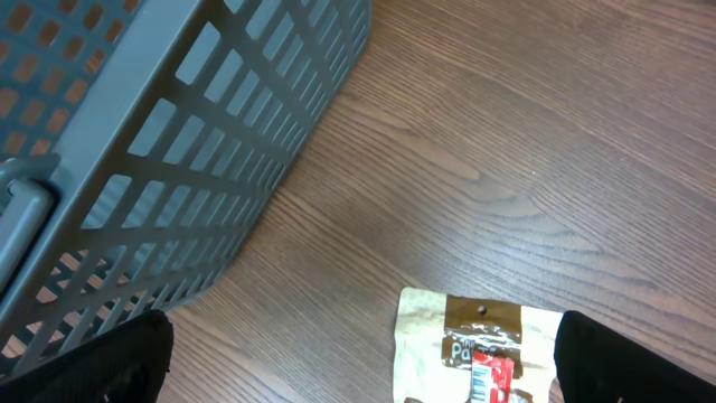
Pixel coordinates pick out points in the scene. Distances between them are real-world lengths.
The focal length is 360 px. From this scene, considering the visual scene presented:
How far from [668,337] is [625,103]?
0.22 meters

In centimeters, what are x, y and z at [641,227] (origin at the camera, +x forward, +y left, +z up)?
(34.3, -26.8, -2.4)

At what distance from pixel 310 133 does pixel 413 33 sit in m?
0.16

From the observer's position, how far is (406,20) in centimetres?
39.1

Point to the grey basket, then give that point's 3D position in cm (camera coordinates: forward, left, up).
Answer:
(168,146), at (16.0, 8.5, 2.5)

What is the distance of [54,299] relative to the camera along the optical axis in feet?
0.52

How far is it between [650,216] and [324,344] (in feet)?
1.11

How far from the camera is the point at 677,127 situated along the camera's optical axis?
0.35 meters

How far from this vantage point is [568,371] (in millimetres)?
85

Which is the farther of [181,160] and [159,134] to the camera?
[181,160]

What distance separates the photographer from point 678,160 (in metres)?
0.34

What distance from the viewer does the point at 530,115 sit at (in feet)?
1.20

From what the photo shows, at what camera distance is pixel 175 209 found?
20.3cm

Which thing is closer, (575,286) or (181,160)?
(181,160)

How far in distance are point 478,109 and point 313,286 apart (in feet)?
0.81

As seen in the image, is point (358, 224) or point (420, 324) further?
point (358, 224)

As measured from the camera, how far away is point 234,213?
0.29 metres

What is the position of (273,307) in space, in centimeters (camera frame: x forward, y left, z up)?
(37.8, 9.0, -10.9)
